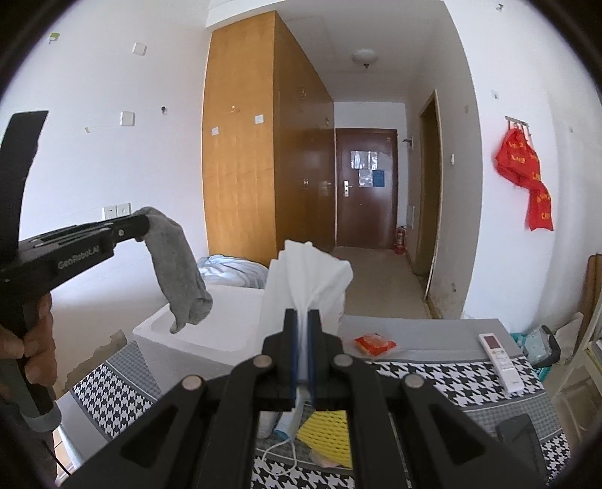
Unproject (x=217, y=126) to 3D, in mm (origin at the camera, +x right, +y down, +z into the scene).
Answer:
(-602, -934, 1392)

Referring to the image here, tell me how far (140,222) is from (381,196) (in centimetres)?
380.2

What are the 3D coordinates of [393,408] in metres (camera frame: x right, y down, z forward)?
(0.032, 0.053, 0.063)

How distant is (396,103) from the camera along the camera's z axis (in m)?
2.984

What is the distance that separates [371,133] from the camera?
3274mm

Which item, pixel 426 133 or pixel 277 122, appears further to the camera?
pixel 426 133

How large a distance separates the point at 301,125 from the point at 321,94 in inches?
43.44

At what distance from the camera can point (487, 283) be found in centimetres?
107.0

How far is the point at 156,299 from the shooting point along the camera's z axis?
122.1 cm

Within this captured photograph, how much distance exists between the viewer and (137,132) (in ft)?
3.003

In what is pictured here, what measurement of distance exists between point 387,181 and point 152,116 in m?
3.386

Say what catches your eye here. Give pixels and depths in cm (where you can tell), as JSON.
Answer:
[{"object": "white foam box", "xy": [210, 335]}, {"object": "white tissue", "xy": [308, 278], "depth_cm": 15.5}, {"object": "grey sock", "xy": [180, 275], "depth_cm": 21.9}]

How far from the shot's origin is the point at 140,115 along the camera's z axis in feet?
2.944

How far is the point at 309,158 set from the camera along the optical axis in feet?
6.978

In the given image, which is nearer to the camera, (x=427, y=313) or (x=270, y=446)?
(x=270, y=446)

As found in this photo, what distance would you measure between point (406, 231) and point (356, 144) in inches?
64.48

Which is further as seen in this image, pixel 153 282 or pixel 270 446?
pixel 153 282

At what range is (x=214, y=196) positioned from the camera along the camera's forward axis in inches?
61.70
